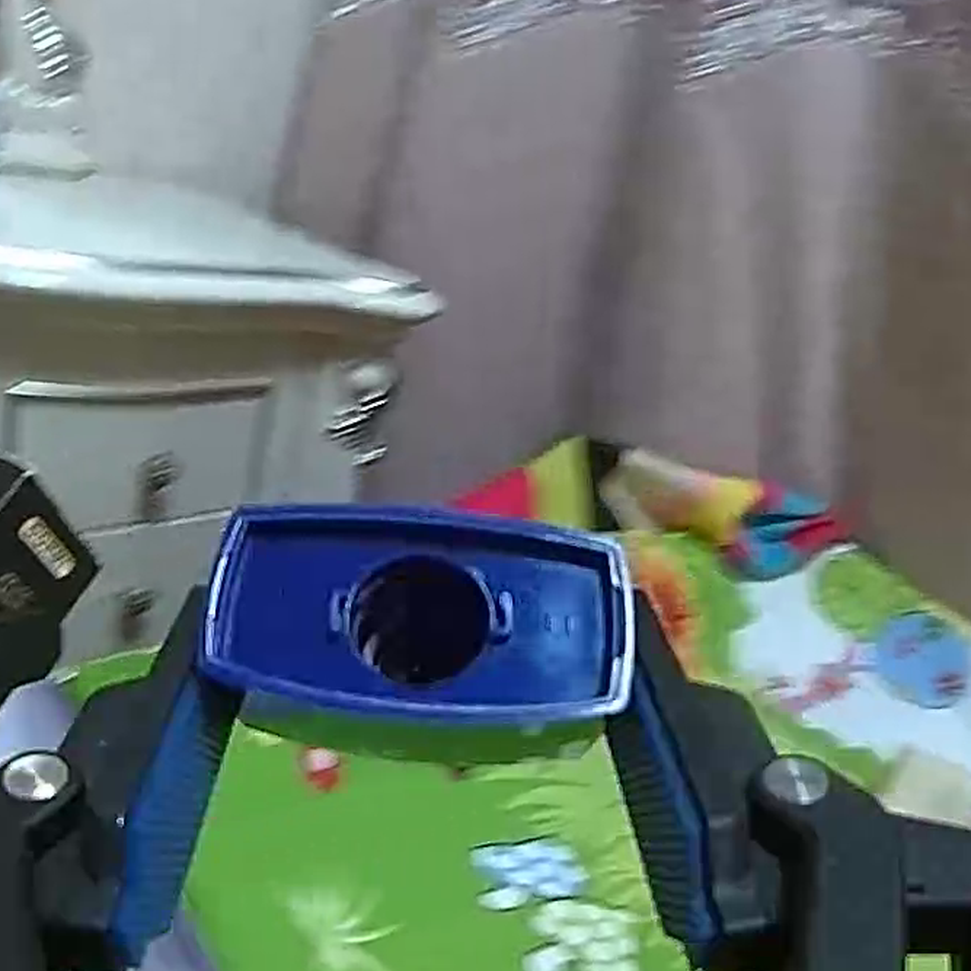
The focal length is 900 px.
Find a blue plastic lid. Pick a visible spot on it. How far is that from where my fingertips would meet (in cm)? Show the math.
Where the fingertips would meet: at (422, 623), depth ≈ 12.9 cm
Blue plastic lid: at (434, 619), depth ≈ 10.4 cm
Forward = object depth - fingertip depth = 10.4 - 12.9 = -2.5 cm
Right of the fingertips ≈ 0.1 cm
Down from the fingertips ≈ -0.7 cm
Total distance = √(forward² + right² + down²) = √((-2.5)² + 0.1² + (-0.7)²) = 2.6 cm
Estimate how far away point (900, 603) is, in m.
0.68
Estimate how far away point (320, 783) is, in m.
0.40
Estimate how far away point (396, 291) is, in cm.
69.3
